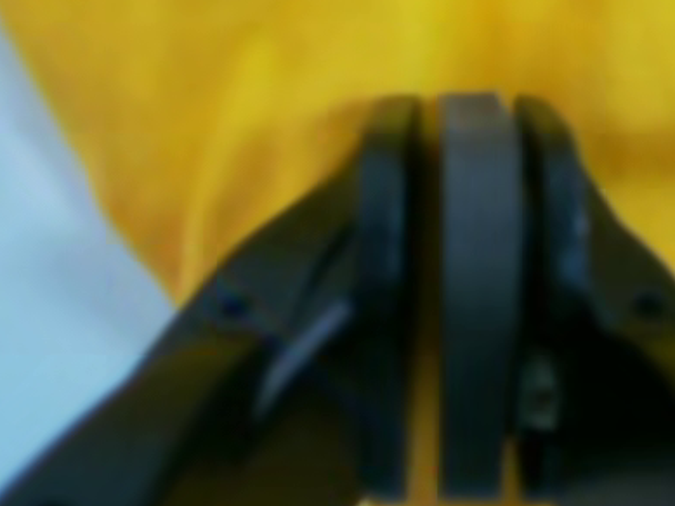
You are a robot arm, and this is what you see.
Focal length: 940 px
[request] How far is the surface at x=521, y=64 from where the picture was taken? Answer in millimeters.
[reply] 122 mm
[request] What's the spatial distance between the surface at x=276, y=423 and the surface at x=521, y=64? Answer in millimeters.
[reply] 63 mm
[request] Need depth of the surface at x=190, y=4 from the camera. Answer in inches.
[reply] 5.0 in
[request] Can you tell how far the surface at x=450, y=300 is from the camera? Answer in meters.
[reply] 0.089 m
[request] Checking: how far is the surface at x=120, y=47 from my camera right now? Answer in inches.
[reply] 5.0 in
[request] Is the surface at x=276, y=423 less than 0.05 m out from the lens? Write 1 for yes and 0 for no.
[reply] 0
